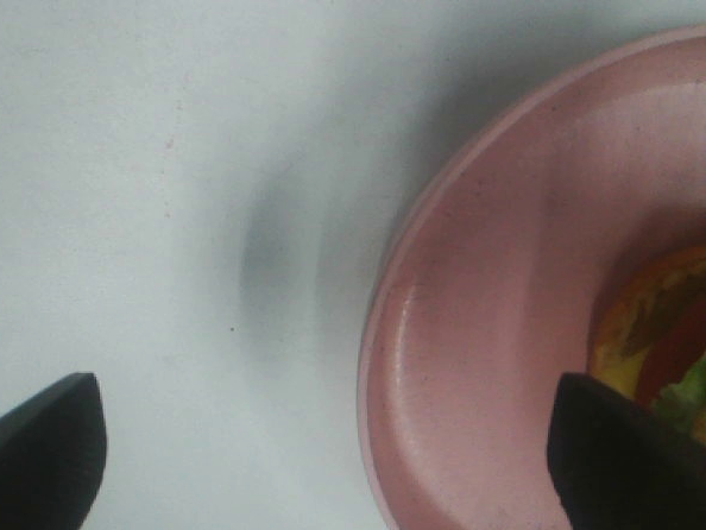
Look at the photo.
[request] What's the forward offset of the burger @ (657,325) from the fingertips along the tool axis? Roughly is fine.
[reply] Roughly 0.05 metres
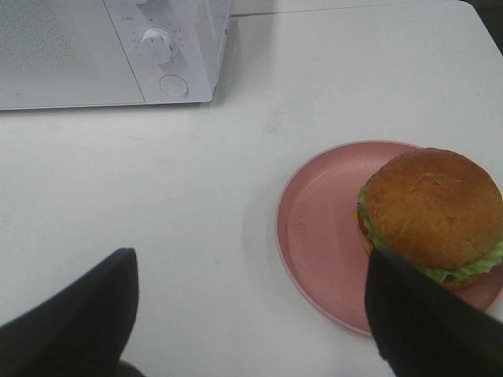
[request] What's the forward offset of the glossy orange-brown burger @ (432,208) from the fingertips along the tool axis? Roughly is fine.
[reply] Roughly 0.17 metres
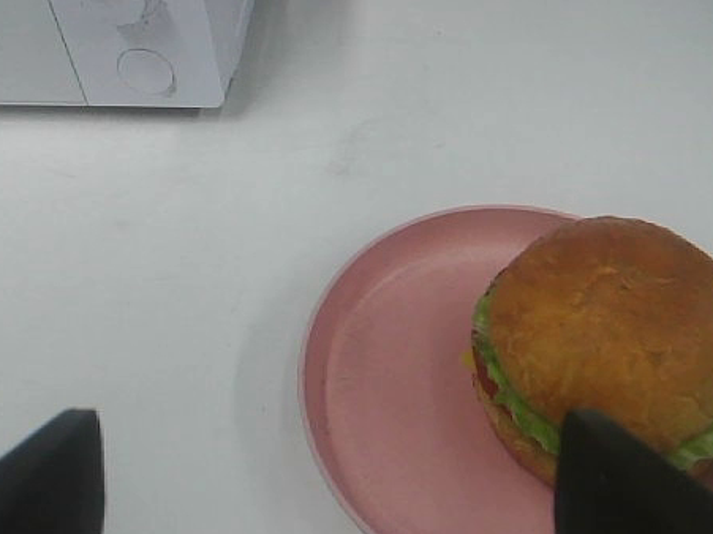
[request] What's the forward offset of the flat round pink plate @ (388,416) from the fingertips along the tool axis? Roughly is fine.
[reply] Roughly 0.24 metres
